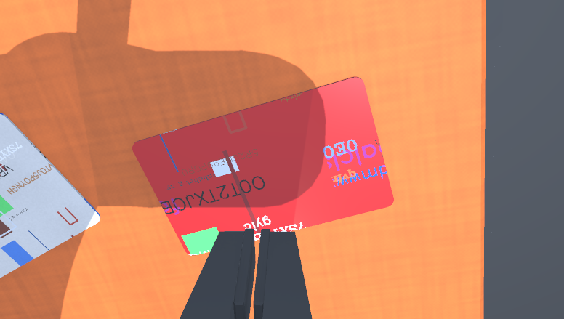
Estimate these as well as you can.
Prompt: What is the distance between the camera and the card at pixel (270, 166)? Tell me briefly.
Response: The card at pixel (270, 166) sits 179 mm from the camera.

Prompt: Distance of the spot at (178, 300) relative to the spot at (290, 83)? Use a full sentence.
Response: The direct distance between the spot at (290, 83) and the spot at (178, 300) works out to 110 mm.

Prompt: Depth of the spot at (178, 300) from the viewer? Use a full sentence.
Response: Seen from the camera, the spot at (178, 300) lies at a depth of 212 mm.

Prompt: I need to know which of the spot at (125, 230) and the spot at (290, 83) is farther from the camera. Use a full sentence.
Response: Depth comparison of the spot at (125, 230) and the spot at (290, 83): the farther is the spot at (125, 230).

